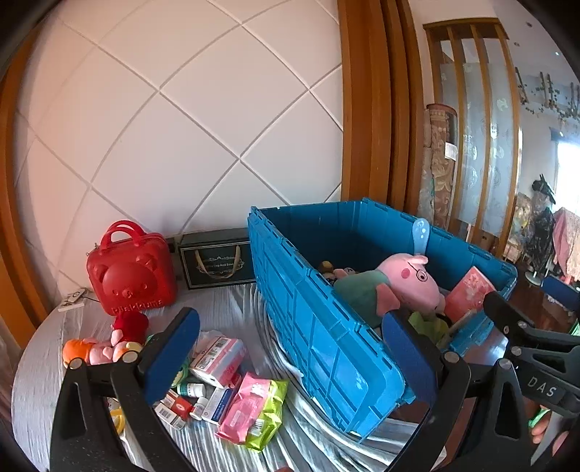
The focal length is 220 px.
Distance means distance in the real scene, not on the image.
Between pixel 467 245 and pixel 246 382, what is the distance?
55.8 centimetres

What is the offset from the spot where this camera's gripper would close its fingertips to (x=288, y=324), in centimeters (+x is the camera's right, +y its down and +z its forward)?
(-0.2, 10.0, 24.4)

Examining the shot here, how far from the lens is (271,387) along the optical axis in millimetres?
372

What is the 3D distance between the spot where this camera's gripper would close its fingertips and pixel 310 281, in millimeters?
158

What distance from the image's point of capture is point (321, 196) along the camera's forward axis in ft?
3.15

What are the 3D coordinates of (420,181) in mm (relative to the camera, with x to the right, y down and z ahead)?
(692, -343, 995)

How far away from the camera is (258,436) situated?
28.6cm

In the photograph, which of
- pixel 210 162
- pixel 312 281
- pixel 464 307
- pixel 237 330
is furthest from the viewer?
pixel 210 162

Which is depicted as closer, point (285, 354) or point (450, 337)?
point (450, 337)

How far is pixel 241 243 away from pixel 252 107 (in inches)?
19.59

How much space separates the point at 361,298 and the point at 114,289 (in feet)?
2.17

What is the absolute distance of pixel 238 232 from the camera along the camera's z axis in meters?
0.76

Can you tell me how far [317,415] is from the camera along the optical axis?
33.1 centimetres

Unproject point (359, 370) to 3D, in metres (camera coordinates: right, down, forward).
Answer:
(0.064, 0.113, 0.175)

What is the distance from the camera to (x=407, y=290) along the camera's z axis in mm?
313

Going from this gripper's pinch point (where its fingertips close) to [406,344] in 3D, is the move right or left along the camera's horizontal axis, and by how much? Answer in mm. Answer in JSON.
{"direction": "right", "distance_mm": 56}

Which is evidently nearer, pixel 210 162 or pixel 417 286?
pixel 417 286

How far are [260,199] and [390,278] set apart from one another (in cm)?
63.7

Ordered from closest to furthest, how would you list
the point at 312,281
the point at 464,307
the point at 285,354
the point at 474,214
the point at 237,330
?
the point at 312,281 → the point at 464,307 → the point at 285,354 → the point at 237,330 → the point at 474,214

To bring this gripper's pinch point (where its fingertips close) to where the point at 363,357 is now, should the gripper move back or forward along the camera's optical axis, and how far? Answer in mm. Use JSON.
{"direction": "forward", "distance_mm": 51}

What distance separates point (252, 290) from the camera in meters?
0.74

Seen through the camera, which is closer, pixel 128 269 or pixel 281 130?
pixel 128 269

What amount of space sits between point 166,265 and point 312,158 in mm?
685

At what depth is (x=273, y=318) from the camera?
1.617 feet

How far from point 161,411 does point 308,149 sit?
0.98 meters

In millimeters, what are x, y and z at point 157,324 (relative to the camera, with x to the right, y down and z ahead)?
(-396, 235, 560)

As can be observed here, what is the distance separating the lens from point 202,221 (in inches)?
31.18
